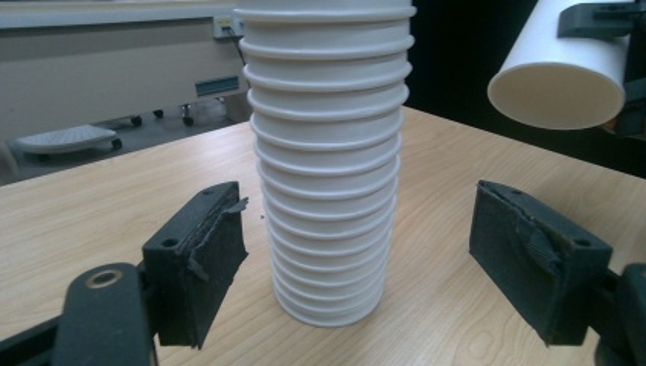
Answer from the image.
Q1. the depth at the surface at [628, 319]? Use a full sentence.
A1. The distance from the camera to the surface at [628, 319] is 5.6 centimeters.

Q2. What's the camera's distance to the surface at [518, 290]? Use a full sentence.
A2. In this image, the depth of the surface at [518, 290] is roughly 8.1 centimeters.

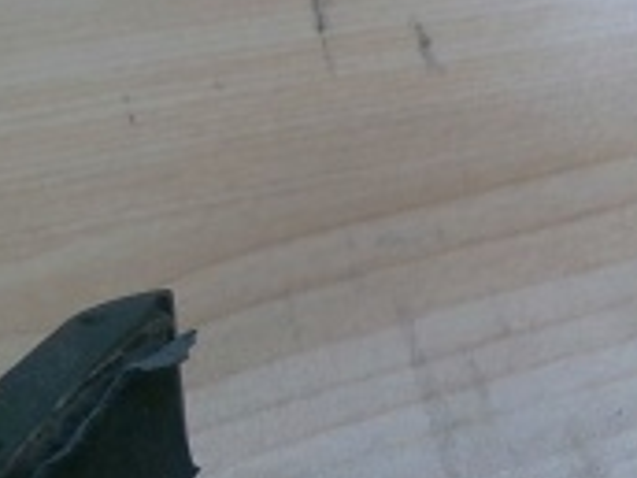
Q3. the depth at the surface at [172, 257]? Use a full sentence.
A3. The distance from the camera to the surface at [172, 257] is 15.0 centimeters.

Q4. What's the camera's distance to the surface at [27, 220]? Use a full sentence.
A4. In this image, the depth of the surface at [27, 220] is roughly 15.7 centimeters.

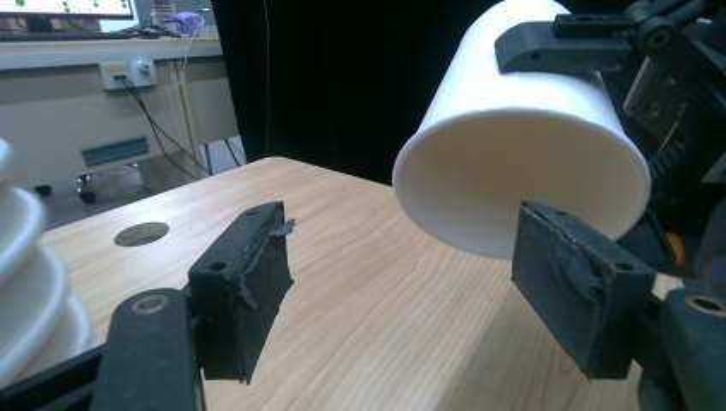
Q5. the depth at the surface at [360, 295]? Use a full sentence.
A5. The distance from the camera to the surface at [360, 295] is 29.1 centimeters.

Q6. What's the camera's distance to the surface at [298, 117]? Use a full sentence.
A6. In this image, the depth of the surface at [298, 117] is roughly 136.6 centimeters.

